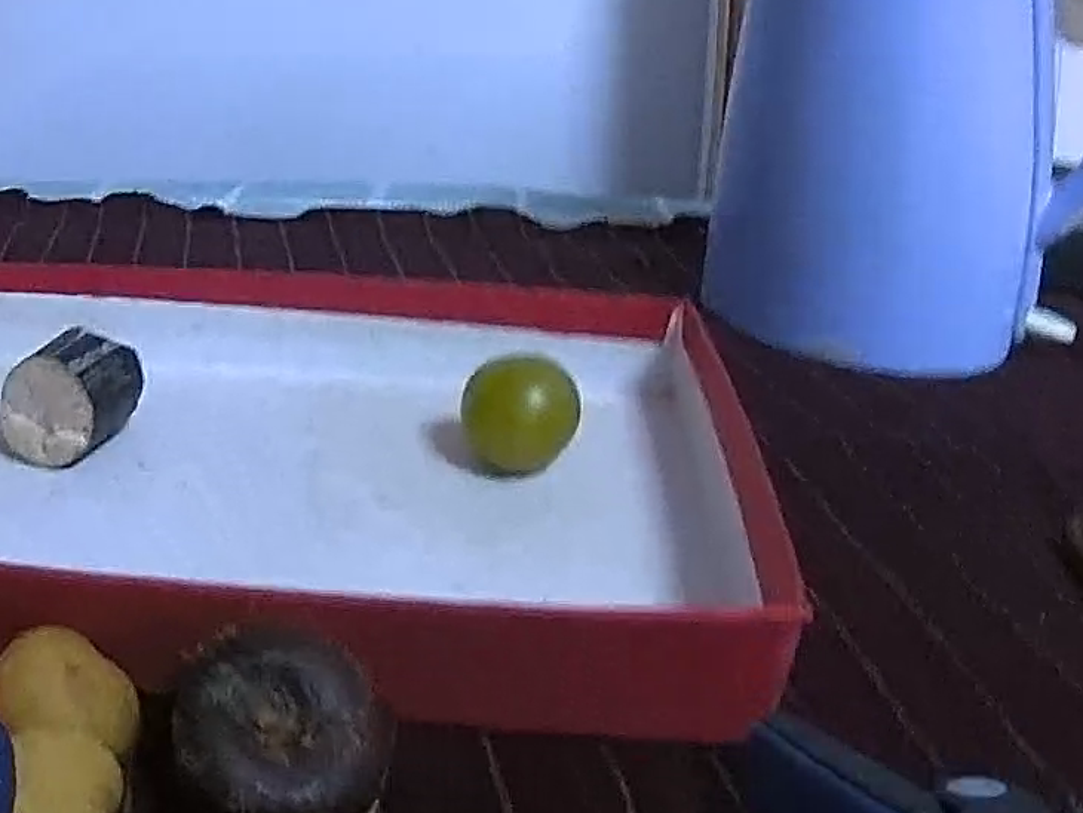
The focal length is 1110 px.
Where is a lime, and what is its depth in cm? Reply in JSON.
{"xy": [518, 410], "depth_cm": 30.4}
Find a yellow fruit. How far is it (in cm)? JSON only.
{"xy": [57, 677], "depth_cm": 19.7}
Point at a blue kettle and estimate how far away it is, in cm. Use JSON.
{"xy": [889, 208], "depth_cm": 40.0}
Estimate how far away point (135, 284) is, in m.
0.385
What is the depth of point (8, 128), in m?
0.969
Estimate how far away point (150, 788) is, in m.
0.198
